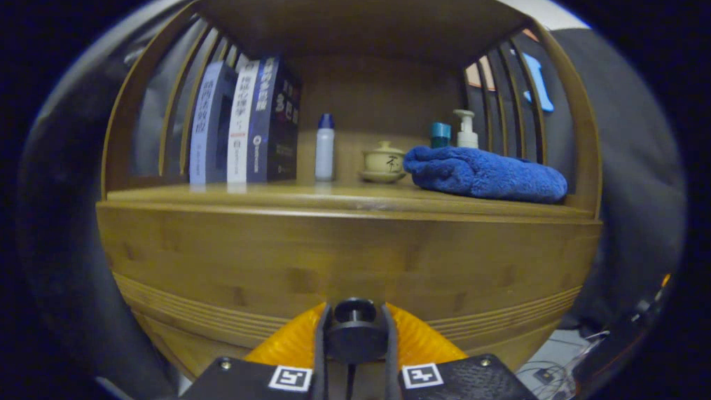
Q1. The round dark knob located at 355,331 or the small white bottle located at 324,148: which one is nearer the camera?
A1. the round dark knob

Q2. Is the camera closer to the folded blue towel located at 485,174 than to the pump bottle located at 466,130?
A2. yes

Q3. what is distance of the saucer located at 382,178 to the camera
Measure in centimeters.
A3. 38.0 cm

Q4. I want the one farther from the camera, point 473,209 or point 450,155.
A4. point 450,155

Q5. Point 477,185 and point 264,80: which is further from the camera?
A5. point 264,80

Q6. Point 342,104 further away than point 237,162?
A6. yes

Q7. How distant is the pump bottle located at 466,130 from the round dark knob located at 355,331? Measure in centimeters.
A7. 46.2 cm

Q8. Please determine how far apart the folded blue towel located at 485,174 and point 473,209 are. Measure in centimeters.
A8. 6.3 cm

